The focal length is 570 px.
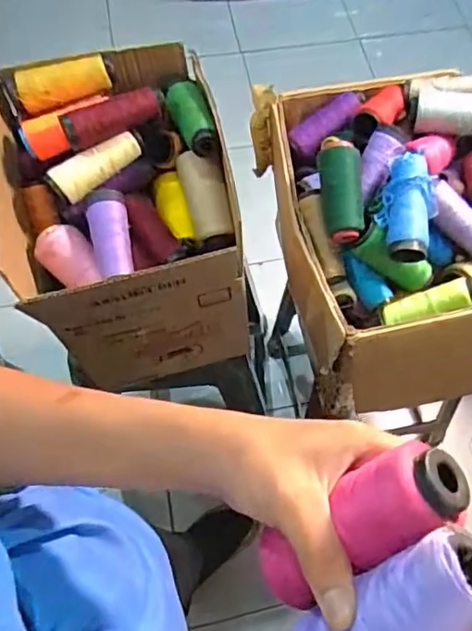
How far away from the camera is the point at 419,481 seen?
0.789 ft

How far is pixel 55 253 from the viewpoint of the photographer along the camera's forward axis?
68.4 cm

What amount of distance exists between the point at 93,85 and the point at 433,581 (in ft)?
2.199

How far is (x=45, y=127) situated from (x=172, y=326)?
27.2 centimetres

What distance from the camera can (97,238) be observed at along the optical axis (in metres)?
0.670

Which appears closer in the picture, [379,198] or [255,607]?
[379,198]

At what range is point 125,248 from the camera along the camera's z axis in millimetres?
663

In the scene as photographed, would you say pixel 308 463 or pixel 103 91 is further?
pixel 103 91

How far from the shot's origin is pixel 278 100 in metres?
0.776

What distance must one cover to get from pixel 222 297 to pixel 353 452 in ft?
1.467

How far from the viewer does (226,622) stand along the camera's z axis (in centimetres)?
118.2

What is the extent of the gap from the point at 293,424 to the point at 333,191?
16.26 inches

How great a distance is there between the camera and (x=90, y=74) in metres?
0.701

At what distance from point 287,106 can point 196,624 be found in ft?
3.305

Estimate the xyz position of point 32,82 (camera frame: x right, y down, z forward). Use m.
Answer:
(-0.230, -0.273, 0.708)

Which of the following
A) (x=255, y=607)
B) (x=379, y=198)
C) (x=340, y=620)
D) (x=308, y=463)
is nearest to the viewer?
(x=340, y=620)

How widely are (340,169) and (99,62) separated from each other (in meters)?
0.303

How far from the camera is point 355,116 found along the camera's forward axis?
73.4 cm

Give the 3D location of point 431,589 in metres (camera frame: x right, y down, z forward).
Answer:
(0.078, 0.108, 0.217)

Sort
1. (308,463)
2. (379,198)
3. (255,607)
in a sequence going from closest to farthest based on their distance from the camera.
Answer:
1. (308,463)
2. (379,198)
3. (255,607)

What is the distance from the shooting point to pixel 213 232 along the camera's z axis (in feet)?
2.277

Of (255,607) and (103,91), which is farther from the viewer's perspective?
(255,607)

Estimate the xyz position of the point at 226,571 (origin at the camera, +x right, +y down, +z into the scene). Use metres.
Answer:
(-0.011, 0.538, 1.230)
